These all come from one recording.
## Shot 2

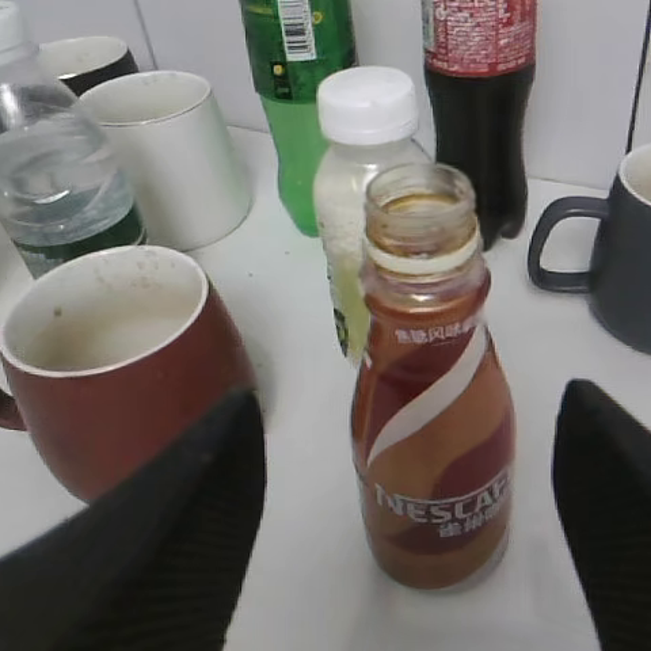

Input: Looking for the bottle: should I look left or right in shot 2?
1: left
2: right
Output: 2
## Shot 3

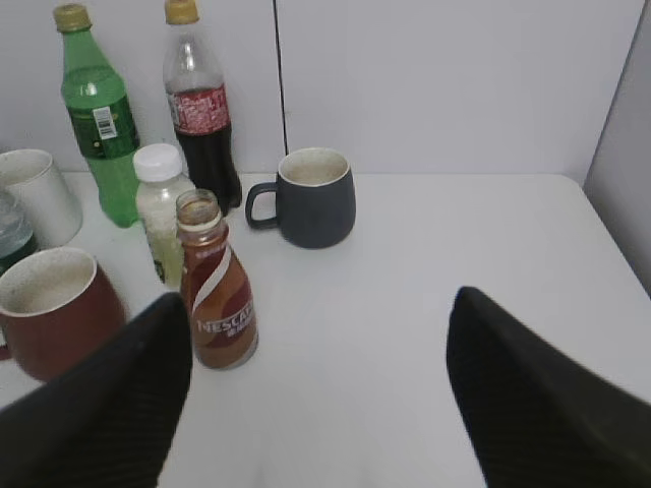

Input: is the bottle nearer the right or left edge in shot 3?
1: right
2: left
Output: 2
